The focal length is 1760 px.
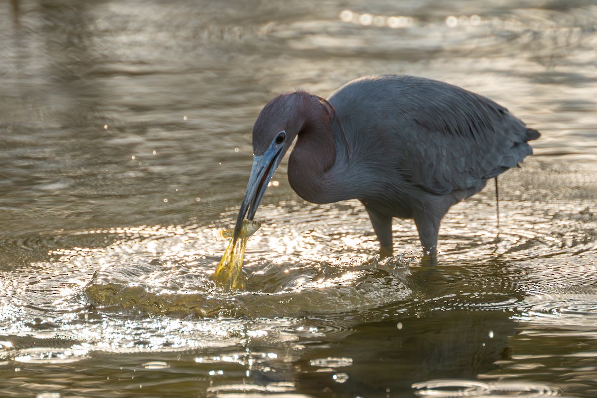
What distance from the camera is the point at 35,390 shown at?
835 cm

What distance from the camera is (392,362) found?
887 centimetres

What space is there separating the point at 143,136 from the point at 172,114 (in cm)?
160

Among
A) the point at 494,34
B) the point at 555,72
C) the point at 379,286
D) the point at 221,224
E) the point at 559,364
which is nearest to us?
the point at 559,364

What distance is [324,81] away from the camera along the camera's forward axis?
21107 millimetres

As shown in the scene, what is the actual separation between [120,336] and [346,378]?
5.04 ft

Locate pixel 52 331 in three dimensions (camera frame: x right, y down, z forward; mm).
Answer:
(-1340, 723, 9596)

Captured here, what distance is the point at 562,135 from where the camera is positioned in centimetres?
1715

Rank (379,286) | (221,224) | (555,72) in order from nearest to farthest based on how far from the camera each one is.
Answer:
1. (379,286)
2. (221,224)
3. (555,72)

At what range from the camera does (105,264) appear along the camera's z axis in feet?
38.0

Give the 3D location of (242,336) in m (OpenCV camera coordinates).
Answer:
(-0.30, 0.74, 9.48)

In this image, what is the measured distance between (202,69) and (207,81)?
1.20m

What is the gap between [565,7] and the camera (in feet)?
96.5

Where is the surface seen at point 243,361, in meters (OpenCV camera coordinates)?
(-0.28, 0.82, 8.90)

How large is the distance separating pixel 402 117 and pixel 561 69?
1108 centimetres

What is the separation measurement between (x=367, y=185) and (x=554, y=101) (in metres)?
8.43

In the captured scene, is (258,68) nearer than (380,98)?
No

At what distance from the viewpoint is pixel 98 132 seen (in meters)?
18.1

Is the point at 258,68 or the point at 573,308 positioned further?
the point at 258,68

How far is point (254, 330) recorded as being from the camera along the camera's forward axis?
9642 mm

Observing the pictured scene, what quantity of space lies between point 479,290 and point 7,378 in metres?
3.47

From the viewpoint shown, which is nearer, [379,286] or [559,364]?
[559,364]

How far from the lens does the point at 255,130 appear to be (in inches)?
388
